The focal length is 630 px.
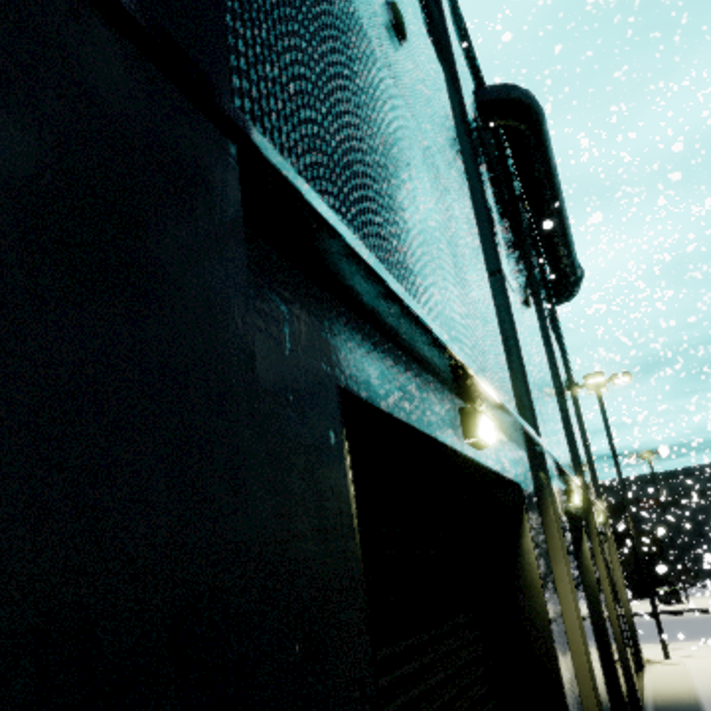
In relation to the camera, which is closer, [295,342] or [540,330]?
[295,342]

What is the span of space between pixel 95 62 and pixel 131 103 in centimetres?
12

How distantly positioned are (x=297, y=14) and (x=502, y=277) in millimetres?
5907

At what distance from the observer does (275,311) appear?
2.42 meters

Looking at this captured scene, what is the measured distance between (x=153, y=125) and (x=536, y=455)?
7.45 m

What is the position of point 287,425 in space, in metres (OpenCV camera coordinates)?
(-0.25, 0.26, 2.26)

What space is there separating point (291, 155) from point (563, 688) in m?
6.04

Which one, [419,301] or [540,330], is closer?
[419,301]

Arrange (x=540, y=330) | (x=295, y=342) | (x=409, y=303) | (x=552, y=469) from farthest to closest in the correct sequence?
(x=540, y=330)
(x=552, y=469)
(x=409, y=303)
(x=295, y=342)

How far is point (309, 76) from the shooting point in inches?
143

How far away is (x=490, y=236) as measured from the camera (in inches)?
365

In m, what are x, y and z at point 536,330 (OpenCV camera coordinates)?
(4.17, -0.54, 15.46)

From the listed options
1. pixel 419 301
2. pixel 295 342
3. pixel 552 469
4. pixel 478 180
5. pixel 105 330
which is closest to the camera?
pixel 105 330

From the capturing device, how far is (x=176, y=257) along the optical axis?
4.88 ft

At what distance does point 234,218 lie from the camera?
1822 millimetres

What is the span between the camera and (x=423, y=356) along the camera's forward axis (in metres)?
4.09

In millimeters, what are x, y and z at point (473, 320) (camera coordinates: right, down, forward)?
(1212, -349, 6906)

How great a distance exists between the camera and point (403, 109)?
20.3 feet

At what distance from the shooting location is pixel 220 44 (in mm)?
2052

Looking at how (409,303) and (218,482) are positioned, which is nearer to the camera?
(218,482)

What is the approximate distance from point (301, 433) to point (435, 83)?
7.88 meters

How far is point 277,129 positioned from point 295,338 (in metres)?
1.06

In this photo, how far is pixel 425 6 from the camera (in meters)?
10.8
